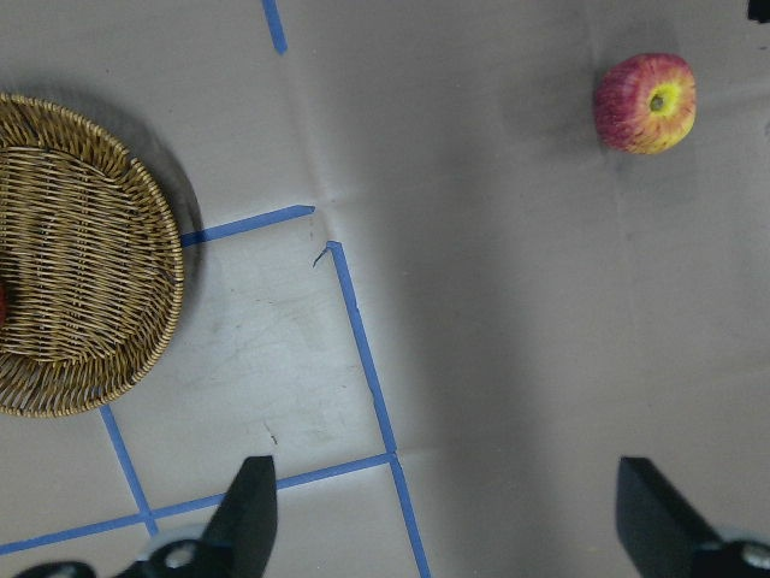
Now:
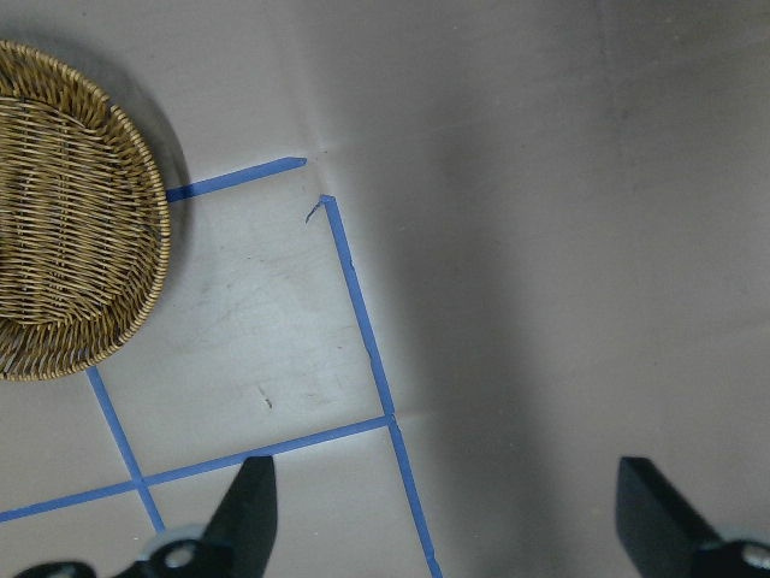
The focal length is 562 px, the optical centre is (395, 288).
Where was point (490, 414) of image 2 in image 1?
[489, 453]
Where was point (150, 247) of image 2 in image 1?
[164, 290]
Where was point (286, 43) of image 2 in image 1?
[297, 100]
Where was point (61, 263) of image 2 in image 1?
[78, 303]
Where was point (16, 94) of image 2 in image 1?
[40, 145]
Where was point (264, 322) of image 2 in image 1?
[271, 361]
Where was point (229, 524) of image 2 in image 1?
on the gripper
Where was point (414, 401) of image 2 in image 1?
[415, 439]
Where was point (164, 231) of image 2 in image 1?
[178, 277]
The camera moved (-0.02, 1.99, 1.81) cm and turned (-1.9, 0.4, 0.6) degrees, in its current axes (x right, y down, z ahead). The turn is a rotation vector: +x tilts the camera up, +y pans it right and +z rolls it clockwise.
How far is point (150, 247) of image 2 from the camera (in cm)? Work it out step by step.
Match in image 1: (164, 290)
Lens distortion: small
With the camera's turn undone = (164, 290) rotated by (1.9, -0.4, -0.6) degrees = (159, 274)
Shift in y = 274 - 247 = 27 px
Pixels from centre = 274 - 288 = -14 px
Depth = (focal length × move down - pixels from centre × move ahead) / shift = (562 × 1.99 - (-14) × 1.81) / 27 = (1118.38 - (-25.34)) / 27 = 1143.72 / 27 = 42.4 cm
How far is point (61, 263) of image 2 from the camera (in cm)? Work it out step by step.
Match in image 1: (78, 303)
Lens distortion: small
With the camera's turn undone = (78, 303) rotated by (1.9, -0.4, -0.6) degrees = (73, 288)
Shift in y = 288 - 263 = 25 px
Pixels from centre = 288 - 288 = 0 px
Depth = (focal length × move down - pixels from centre × move ahead) / shift = (562 × 1.99 - 0 × 1.81) / 25 = (1118.38 - 0) / 25 = 1118.38 / 25 = 44.7 cm
